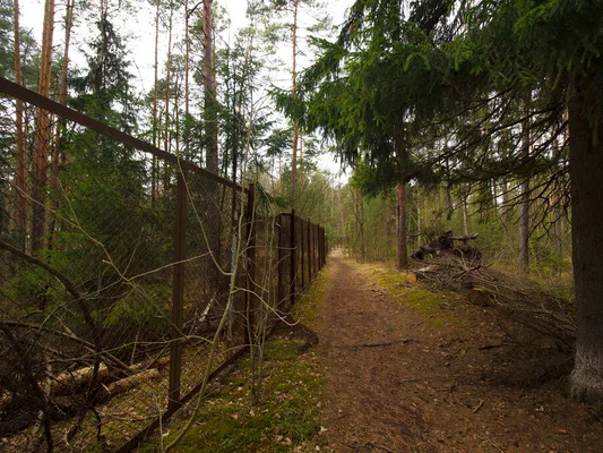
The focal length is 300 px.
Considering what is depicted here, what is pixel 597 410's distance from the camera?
7.98ft

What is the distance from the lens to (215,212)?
321cm

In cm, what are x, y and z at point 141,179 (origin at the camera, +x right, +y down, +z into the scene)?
(-145, -43, 282)

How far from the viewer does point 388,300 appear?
6731 millimetres

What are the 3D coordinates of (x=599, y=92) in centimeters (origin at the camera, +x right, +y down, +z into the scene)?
(228, -103, 227)

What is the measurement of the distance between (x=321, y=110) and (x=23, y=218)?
3.00m

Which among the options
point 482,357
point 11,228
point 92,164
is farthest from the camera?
point 482,357

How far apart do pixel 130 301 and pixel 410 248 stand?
15.3 meters

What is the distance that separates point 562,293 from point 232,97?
262 inches

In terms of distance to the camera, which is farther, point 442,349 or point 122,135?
point 442,349

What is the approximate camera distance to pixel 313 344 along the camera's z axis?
13.7 feet

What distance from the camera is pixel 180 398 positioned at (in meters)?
2.37

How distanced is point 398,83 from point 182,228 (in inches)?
87.0

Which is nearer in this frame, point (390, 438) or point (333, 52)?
point (390, 438)

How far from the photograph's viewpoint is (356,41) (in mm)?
2788

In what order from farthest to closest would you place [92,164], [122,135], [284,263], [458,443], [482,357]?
1. [284,263]
2. [482,357]
3. [92,164]
4. [458,443]
5. [122,135]

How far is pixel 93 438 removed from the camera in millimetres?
1936

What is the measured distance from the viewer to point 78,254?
2.47m

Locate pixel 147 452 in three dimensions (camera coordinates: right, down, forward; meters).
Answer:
(-0.93, 1.37, 1.88)

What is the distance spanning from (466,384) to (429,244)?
704cm

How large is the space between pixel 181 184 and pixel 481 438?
9.59 feet

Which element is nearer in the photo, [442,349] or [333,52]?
[333,52]

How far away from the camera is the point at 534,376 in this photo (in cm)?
294
